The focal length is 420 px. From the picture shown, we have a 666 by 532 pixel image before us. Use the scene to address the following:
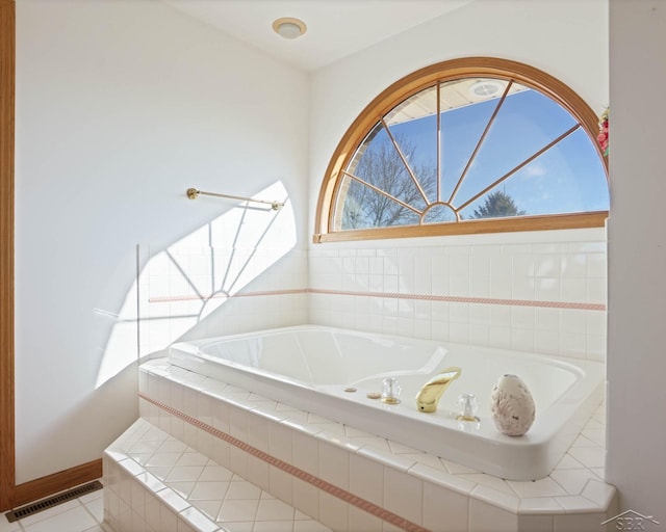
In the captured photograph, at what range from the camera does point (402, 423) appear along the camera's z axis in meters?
1.28

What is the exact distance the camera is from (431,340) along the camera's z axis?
261cm

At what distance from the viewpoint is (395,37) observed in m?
2.89

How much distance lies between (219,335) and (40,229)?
3.94ft

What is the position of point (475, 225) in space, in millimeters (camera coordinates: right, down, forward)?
(836, -236, 2475)

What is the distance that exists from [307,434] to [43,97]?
2039 millimetres

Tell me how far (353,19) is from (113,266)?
2.11 m

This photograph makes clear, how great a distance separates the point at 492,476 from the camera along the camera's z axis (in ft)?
3.60

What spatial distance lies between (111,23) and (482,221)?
2351mm

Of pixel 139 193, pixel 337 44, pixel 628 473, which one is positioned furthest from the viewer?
pixel 337 44

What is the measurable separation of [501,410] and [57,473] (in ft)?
7.07

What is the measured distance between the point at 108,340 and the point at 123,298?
23 cm

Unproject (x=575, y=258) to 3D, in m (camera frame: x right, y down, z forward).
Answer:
(1.22, -0.04, 2.11)

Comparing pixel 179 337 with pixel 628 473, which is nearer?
pixel 628 473

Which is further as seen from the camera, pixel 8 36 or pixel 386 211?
pixel 386 211

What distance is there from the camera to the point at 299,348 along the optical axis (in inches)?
114

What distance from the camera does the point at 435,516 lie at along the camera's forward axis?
3.48 ft

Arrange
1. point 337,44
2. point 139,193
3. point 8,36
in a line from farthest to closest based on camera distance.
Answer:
point 337,44
point 139,193
point 8,36

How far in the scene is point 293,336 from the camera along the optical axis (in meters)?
2.91

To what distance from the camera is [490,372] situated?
217 centimetres

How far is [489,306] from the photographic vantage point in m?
2.38

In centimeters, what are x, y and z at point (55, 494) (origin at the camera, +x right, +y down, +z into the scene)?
(-136, 112, 206)

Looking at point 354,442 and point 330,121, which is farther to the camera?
point 330,121
